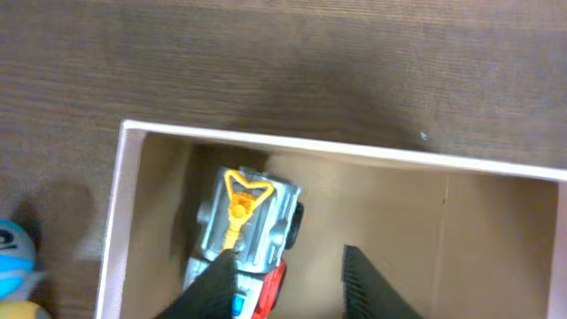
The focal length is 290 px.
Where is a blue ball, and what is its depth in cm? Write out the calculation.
Location: (16, 244)
Edge pixels: (17, 225), (17, 288)
Size in the image = 288 - 225 = 63 px
Actual size ≈ 4.5 cm
Distance from the camera = focal length × actual size / size in the image = 290 × 4.5 / 63 = 20.7 cm
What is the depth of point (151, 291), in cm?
15.9
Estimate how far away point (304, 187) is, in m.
0.216
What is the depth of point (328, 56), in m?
0.224
